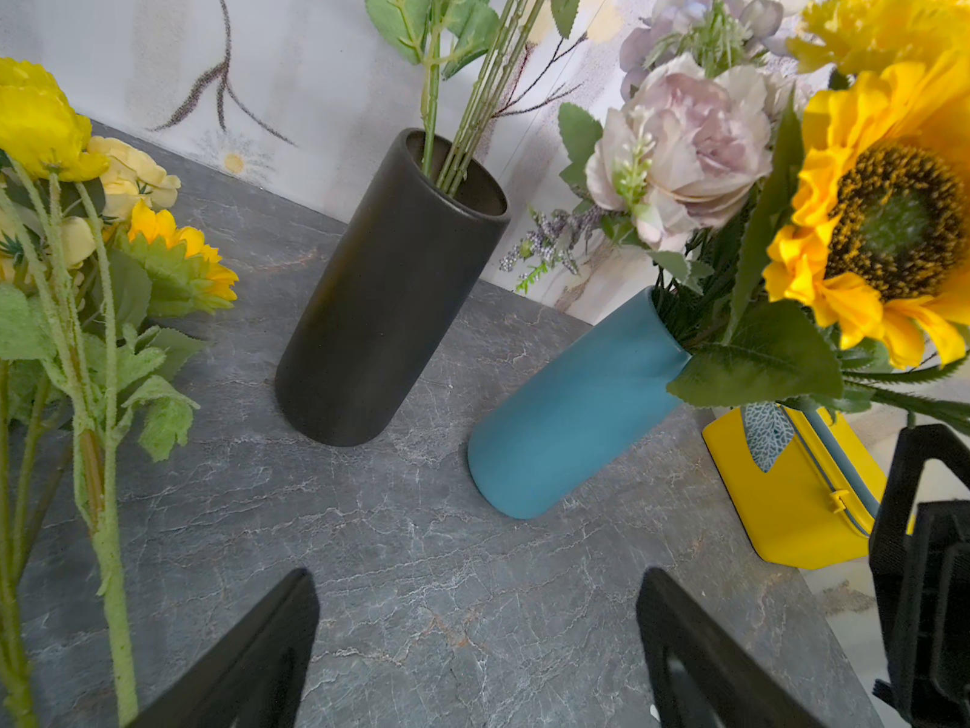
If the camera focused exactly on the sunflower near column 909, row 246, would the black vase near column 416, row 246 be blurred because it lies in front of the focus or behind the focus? Behind the focus
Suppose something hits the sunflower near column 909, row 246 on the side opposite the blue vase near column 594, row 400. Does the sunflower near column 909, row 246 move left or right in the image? Left
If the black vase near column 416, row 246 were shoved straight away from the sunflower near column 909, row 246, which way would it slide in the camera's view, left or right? Left
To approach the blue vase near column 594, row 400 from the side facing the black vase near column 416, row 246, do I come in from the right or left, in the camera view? Left
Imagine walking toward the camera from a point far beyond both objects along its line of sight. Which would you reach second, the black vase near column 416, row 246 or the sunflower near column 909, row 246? The sunflower
